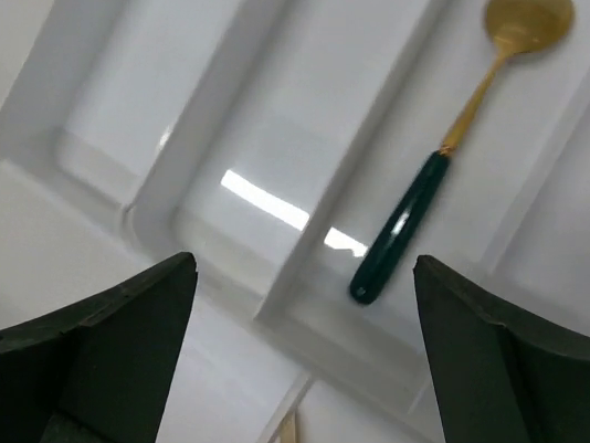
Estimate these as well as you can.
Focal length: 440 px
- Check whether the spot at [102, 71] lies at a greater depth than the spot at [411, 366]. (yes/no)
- Yes.
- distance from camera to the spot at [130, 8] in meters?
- 0.272 metres.
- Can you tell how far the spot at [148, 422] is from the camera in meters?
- 0.113 metres.
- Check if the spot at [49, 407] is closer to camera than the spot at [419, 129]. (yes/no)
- Yes.
